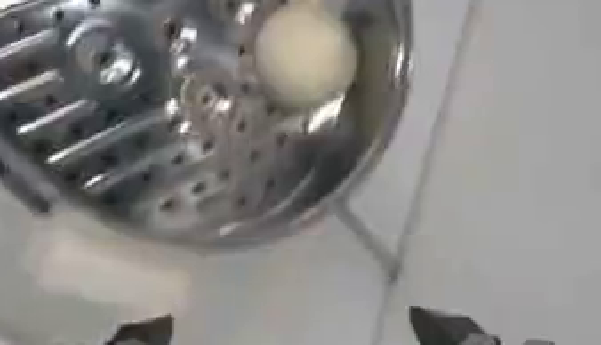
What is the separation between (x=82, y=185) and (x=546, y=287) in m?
0.355

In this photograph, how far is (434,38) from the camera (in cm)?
70.0

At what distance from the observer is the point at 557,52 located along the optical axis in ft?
1.929

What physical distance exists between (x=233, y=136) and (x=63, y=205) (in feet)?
0.481

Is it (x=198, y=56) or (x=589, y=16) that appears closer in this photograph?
(x=198, y=56)

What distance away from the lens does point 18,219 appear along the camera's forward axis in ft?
1.538

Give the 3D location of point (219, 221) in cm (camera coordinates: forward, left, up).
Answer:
(40.4, 5.6, -3.4)

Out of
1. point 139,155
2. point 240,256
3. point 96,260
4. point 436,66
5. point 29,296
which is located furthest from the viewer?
point 436,66

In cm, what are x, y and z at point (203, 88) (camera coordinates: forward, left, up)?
(41.0, 6.8, 5.8)

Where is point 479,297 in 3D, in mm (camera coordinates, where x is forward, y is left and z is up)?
(522, -156, -110)

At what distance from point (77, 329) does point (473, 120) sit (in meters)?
0.447

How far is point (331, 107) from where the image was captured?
0.425m

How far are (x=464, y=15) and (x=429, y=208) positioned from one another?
254 millimetres

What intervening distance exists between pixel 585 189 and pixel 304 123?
237 mm

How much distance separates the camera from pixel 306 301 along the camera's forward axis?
1.891 feet

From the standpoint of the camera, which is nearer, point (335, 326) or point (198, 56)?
point (198, 56)

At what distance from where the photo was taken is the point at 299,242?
0.583 m

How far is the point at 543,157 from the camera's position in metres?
0.537

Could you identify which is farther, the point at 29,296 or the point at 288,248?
the point at 288,248

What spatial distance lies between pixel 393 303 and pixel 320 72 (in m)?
0.304

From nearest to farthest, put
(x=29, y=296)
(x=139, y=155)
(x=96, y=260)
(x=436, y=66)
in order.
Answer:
(x=96, y=260)
(x=139, y=155)
(x=29, y=296)
(x=436, y=66)

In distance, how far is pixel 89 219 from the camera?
0.301m

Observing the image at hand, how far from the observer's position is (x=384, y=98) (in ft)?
1.279
